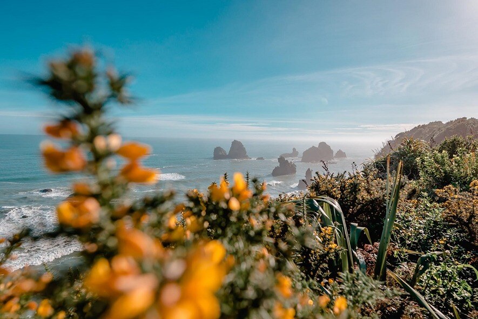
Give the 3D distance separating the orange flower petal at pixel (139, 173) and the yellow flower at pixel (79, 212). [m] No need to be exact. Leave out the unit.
0.03
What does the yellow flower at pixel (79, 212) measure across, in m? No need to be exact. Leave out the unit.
0.02
